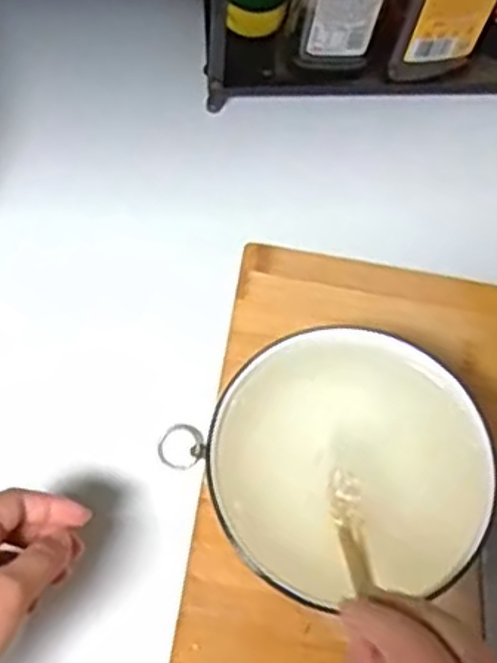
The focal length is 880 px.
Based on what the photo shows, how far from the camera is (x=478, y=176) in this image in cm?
69.2

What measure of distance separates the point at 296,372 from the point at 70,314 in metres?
0.223

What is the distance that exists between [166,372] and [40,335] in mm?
99

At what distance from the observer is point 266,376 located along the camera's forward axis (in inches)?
19.58

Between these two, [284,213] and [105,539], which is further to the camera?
[284,213]

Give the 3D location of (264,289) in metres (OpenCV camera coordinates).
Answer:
(0.010, -0.028, 0.590)

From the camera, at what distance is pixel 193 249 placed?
26.90 inches

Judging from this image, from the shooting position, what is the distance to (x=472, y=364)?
58.5 centimetres

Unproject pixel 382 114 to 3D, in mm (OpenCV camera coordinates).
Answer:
(104, -168, 676)

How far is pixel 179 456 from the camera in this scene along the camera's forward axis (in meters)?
0.570

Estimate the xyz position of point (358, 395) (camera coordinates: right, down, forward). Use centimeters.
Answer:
(6.1, 3.5, 50.1)

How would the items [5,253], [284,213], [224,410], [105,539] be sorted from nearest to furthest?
[224,410] < [105,539] < [5,253] < [284,213]

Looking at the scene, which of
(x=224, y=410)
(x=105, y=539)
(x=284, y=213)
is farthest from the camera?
(x=284, y=213)

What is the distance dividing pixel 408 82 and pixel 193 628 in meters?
0.412

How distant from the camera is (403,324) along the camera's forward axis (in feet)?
1.936

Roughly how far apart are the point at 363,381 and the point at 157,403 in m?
0.219

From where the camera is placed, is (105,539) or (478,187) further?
(478,187)

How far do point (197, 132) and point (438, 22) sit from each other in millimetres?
192

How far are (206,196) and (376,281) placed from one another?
16.1 cm

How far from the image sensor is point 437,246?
2.329 feet

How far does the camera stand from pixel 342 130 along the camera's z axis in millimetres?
678

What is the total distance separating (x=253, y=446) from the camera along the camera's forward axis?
1.613ft

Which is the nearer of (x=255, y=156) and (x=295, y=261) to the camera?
(x=295, y=261)
